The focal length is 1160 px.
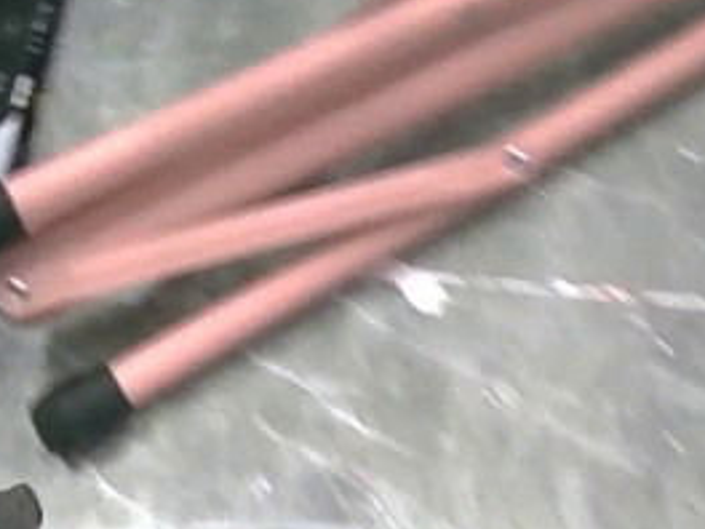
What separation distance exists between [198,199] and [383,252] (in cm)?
5.6

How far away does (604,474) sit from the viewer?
12.60 inches

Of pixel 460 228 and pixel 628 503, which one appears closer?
pixel 628 503

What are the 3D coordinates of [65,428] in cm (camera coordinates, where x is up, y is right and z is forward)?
(-4.6, -7.9, 32.3)

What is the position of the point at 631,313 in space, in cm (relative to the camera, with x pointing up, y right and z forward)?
(-1.5, 8.3, 34.0)

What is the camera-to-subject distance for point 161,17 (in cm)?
39.3

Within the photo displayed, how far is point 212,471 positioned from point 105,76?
137 millimetres

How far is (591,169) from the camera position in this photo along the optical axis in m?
0.360

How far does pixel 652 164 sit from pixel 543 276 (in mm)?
51

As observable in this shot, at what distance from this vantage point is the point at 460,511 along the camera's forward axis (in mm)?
319

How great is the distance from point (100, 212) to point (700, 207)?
17.7 centimetres

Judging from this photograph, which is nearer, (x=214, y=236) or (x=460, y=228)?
(x=214, y=236)

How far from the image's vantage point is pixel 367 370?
338mm

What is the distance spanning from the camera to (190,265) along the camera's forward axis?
1.057 ft

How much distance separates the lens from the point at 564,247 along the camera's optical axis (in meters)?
0.350

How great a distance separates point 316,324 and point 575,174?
0.304ft

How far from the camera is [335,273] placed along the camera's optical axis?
1.108 feet

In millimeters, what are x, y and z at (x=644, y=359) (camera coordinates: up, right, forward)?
(-28, 86, 333)

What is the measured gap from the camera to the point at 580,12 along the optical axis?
34.0 centimetres

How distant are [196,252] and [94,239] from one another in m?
0.027
